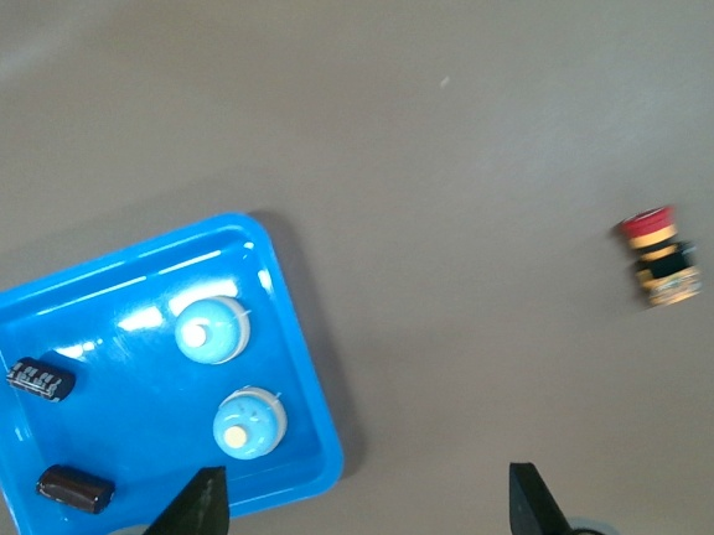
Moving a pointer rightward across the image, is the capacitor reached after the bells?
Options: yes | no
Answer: no
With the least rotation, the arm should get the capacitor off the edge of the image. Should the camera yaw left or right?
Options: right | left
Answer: right
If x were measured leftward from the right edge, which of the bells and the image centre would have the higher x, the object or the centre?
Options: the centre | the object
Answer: the object
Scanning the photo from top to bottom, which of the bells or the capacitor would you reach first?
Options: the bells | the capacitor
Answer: the bells
